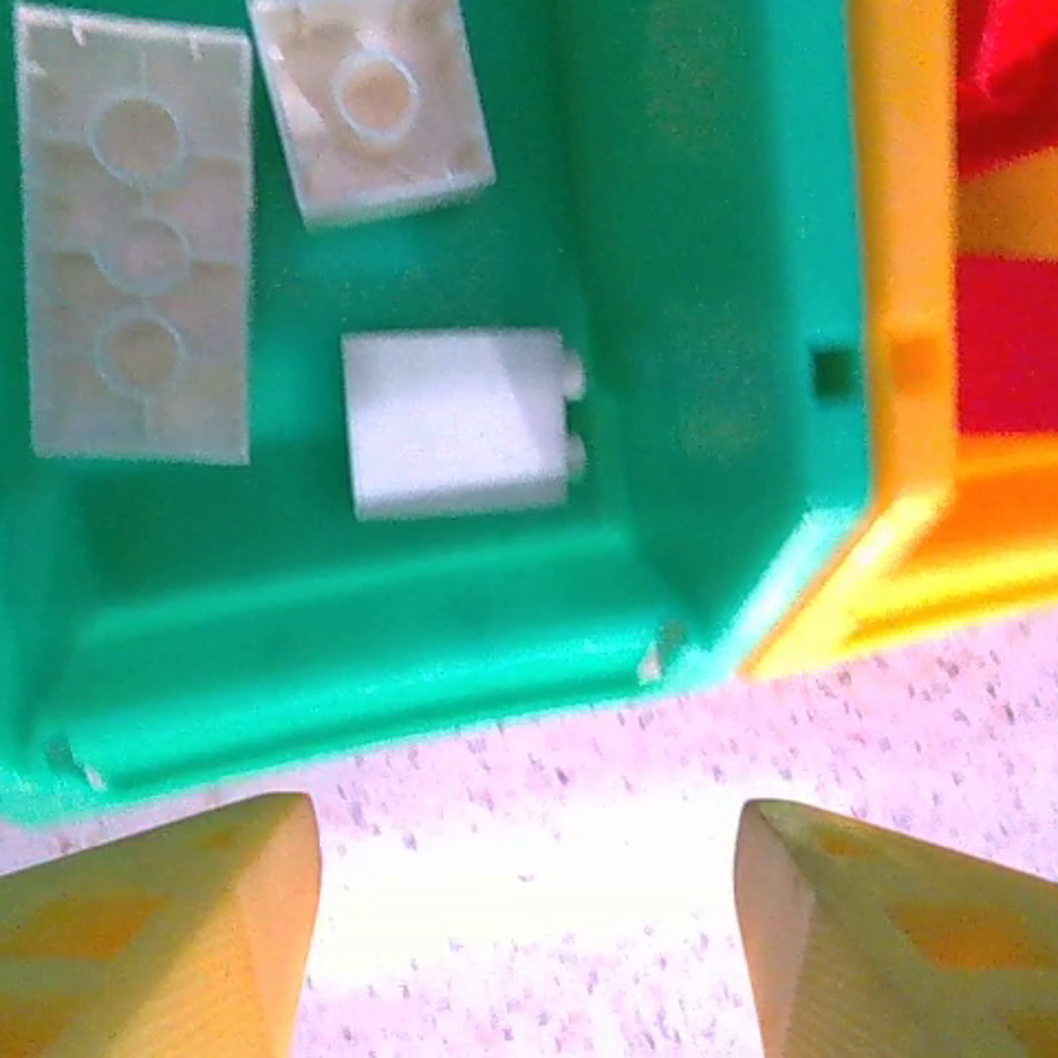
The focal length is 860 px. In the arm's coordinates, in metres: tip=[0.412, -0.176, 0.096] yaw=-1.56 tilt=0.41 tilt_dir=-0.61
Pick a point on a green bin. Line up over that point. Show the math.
Green bin: at (51, 638)
Where the gripper would land: (458, 707)
Error right in the image ≈ -0.062 m
Error up in the image ≈ 0.012 m
Image right, in the arm's axes = (cos(yaw), sin(yaw)) = (cos(-1.56), sin(-1.56)) = (0.011, -1.000)
Image up, in the arm's axes = (-sin(yaw), cos(yaw)) = (1.000, 0.011)
Move = error right × image right + error up × image up = -0.062 × (0.011, -1.000) + 0.012 × (1.000, 0.011) = (0.011, 0.062) m
Target = tip + move = (0.412, -0.176) + (0.011, 0.062) = (0.423, -0.114) m
Length of the move = √(0.011² + 0.062²) = 0.063 m
Lined up before moving (within 0.02 m)? 0.063 ≥ 0.02, so no
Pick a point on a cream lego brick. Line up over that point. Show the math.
Cream lego brick: at (133, 109)
Where the gripper would land: (458, 707)
Error right in the image ≈ -0.045 m
Error up in the image ≈ 0.090 m
Image right, in the arm's axes = (cos(yaw), sin(yaw)) = (cos(-1.56), sin(-1.56)) = (0.011, -1.000)
Image up, in the arm's axes = (-sin(yaw), cos(yaw)) = (1.000, 0.011)
Move = error right × image right + error up × image up = -0.045 × (0.011, -1.000) + 0.090 × (1.000, 0.011) = (0.090, 0.046) m
Target = tip + move = (0.412, -0.176) + (0.090, 0.046) = (0.502, -0.130) m
Length of the move = √(0.090² + 0.046²) = 0.101 m
Lined up before moving (within 0.02 m)? 0.101 ≥ 0.02, so no
